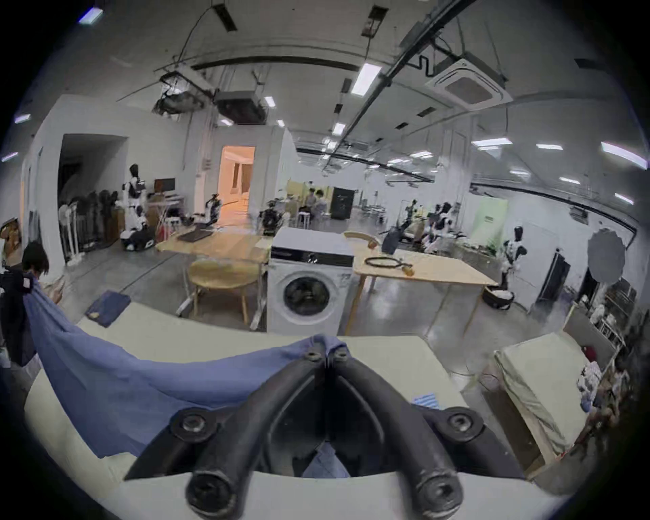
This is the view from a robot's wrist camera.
Q: quick q: the point at <259, 148> farther from cam than the point at <414, 290>? Write 1 for yes and 0 for no.
A: 1
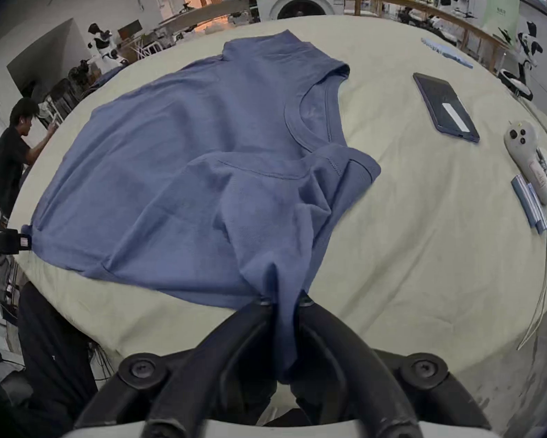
Q: quick q: the point at <177, 88> farther from cam than the point at <308, 35>? Write 1 for yes and 0 for no.
A: 0
